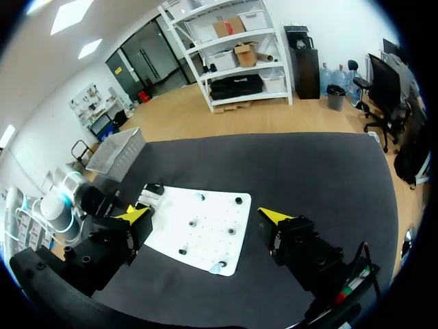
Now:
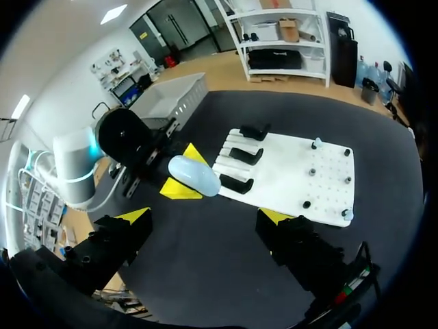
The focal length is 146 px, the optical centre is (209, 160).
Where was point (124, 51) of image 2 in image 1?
[100, 87]
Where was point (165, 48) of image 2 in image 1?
[139, 83]
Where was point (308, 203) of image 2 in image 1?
[183, 250]
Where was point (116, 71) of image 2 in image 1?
[93, 108]
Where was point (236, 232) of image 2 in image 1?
[140, 264]
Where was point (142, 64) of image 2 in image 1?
[117, 100]
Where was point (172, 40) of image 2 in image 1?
[146, 74]
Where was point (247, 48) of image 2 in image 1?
[209, 79]
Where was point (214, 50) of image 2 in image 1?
[184, 82]
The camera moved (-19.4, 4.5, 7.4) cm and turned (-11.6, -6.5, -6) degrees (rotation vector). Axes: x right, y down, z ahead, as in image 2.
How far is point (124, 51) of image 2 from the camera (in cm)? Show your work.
Same point in image 1: (100, 87)
Lens distortion: too large to triangulate
Depth ≈ 278.9 cm
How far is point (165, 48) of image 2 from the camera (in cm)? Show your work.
Same point in image 1: (139, 83)
Lens distortion: too large to triangulate
Depth ≈ 322.3 cm
